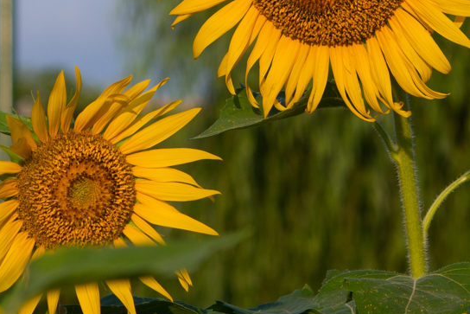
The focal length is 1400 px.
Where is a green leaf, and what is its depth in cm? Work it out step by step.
Pixel: (111, 265)
Endpoints: (15, 286), (243, 238)
Size in pixels = √((243 - 15)² + (286 - 238)²) = 233 px
Actual size ≈ 16.3 cm
Distance = focal length · actual size / size in pixels = 1400 · 16.3 / 233 = 97.9 cm
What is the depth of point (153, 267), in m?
0.971
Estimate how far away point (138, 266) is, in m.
0.973
